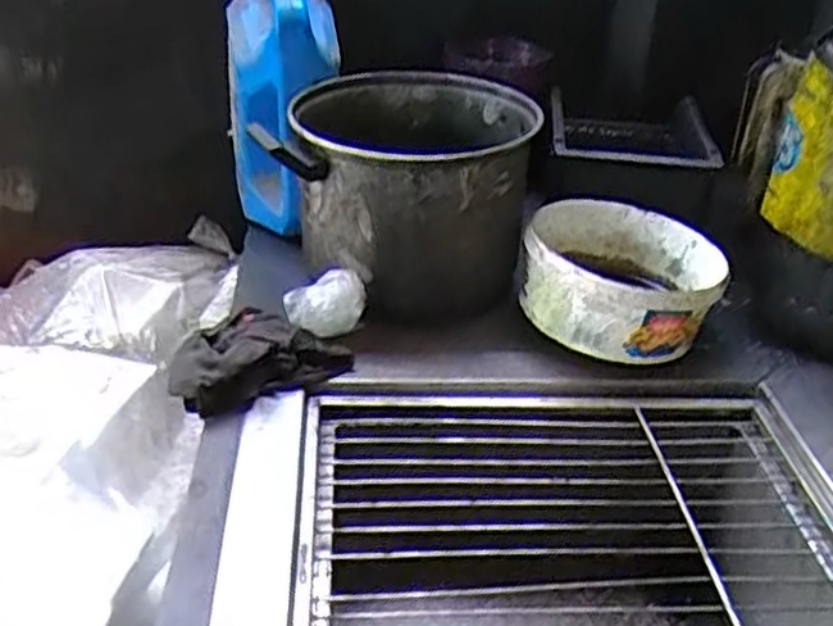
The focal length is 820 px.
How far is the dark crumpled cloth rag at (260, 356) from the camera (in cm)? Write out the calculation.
Opposite edges: (171, 394), (336, 343)
True span ≈ 15.6 cm
Span in pixels = √((336 − 171)² + (394 − 343)²) = 173 px
Distance from the camera = focal length × true span ÷ span in pixels = 820 × 15.6 ÷ 173 = 73.9 cm
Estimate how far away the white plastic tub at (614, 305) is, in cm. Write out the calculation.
Opposite edges: (518, 280), (730, 279)
True span ≈ 21.8 cm
Span in pixels = √((730 − 518)² + (280 − 279)²) = 212 px
Distance from the camera = focal length × true span ÷ span in pixels = 820 × 21.8 ÷ 212 = 84.3 cm
